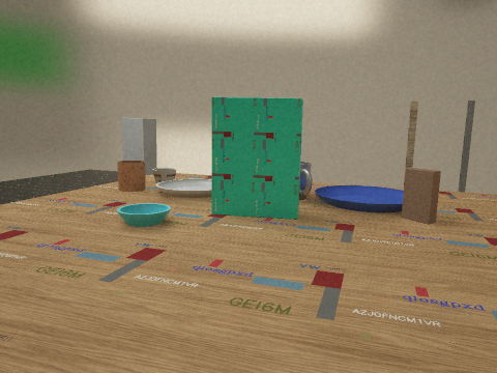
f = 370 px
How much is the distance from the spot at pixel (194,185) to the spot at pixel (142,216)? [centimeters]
33.7 centimetres.
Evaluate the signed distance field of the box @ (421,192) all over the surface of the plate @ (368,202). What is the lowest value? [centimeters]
0.6 centimetres.
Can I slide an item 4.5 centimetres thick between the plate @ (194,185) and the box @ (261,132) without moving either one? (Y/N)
Y.
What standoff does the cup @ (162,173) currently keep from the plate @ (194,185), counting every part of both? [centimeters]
2.1 centimetres.
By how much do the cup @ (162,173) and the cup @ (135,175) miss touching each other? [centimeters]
3.1 centimetres.
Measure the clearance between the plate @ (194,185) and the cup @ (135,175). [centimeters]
3.4 centimetres.
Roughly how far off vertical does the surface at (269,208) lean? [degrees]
0 degrees.
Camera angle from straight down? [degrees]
81 degrees.
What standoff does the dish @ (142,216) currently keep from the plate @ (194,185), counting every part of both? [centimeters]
13.0 centimetres.
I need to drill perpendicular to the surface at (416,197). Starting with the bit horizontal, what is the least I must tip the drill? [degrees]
0 degrees.
